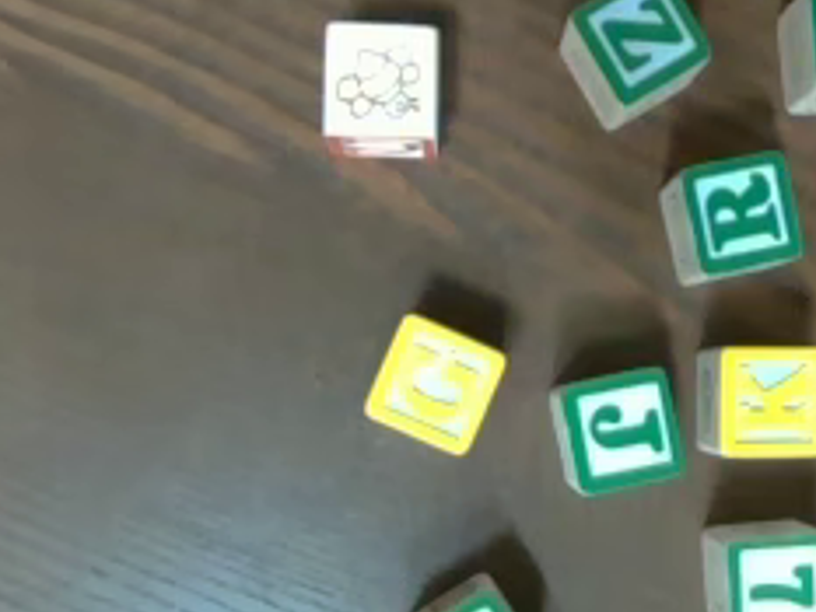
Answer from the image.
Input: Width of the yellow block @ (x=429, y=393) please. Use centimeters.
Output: 3 cm
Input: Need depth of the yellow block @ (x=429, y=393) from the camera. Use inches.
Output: Close to 12 in.
